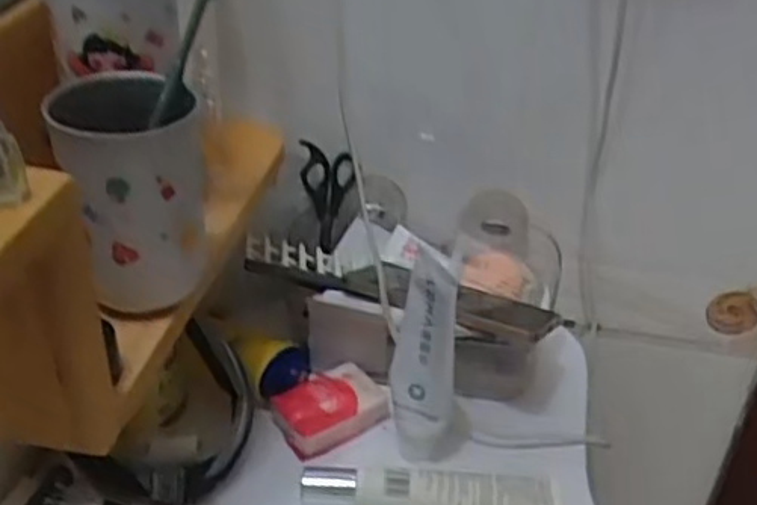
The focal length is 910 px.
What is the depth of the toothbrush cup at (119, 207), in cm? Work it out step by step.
Opposite edges: (105, 72), (170, 307)
Physical size ~ 13.4 cm
Size in pixels = sqrt((170 - 105)**2 + (307 - 72)**2) = 244 px
Distance = focal length * physical size / size in pixels = 910 * 13.4 / 244 = 50.0 cm
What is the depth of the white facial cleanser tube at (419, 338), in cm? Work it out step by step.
Opposite edges: (423, 244), (416, 459)
Physical size ~ 15.2 cm
Size in pixels = sqrt((423 - 416)**2 + (459 - 244)**2) = 215 px
Distance = focal length * physical size / size in pixels = 910 * 15.2 / 215 = 64.3 cm
